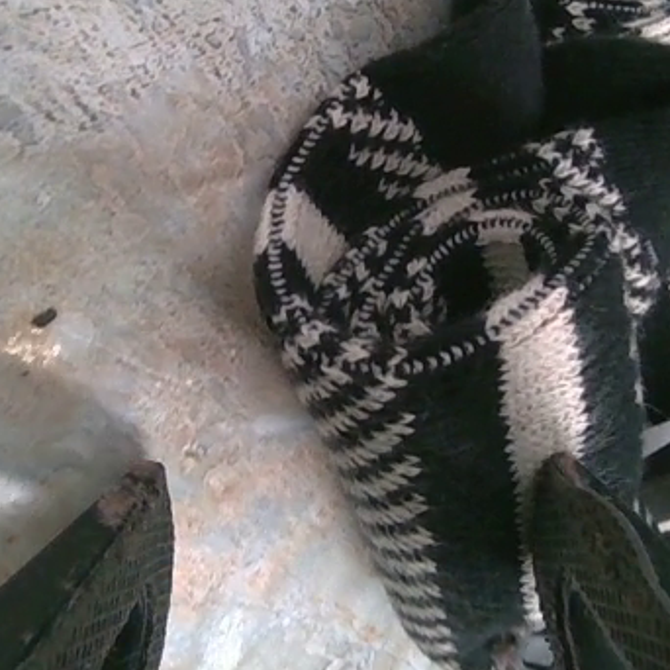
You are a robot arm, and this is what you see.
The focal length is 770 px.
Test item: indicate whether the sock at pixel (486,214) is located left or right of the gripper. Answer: right
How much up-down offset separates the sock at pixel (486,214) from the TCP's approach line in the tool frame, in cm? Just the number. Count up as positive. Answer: 3
